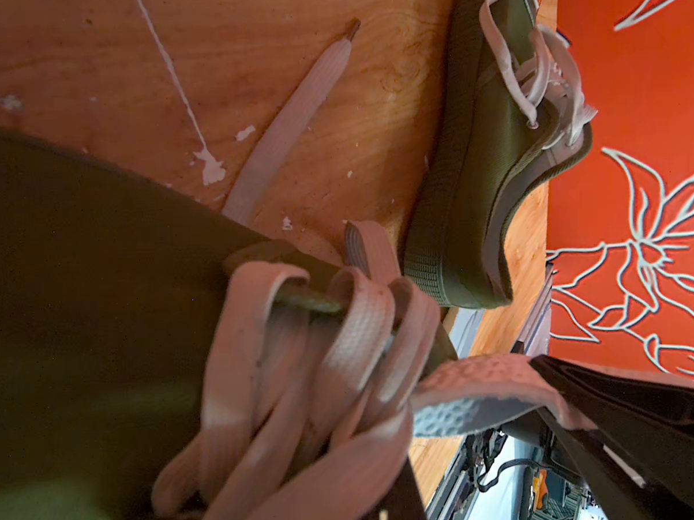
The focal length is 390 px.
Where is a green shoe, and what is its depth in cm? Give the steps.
Pixel: (516, 131)
Opposite edges: (474, 308), (537, 8)
Apparent span = sqrt((537 - 474)^2 + (308 - 8)^2) = 307 px
Physical span: about 21.2 cm
Distance = focal length * physical span / apparent span = 390 * 21.2 / 307 = 26.9 cm
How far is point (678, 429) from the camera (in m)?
0.165
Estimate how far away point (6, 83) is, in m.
0.101
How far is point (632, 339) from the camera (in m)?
0.716
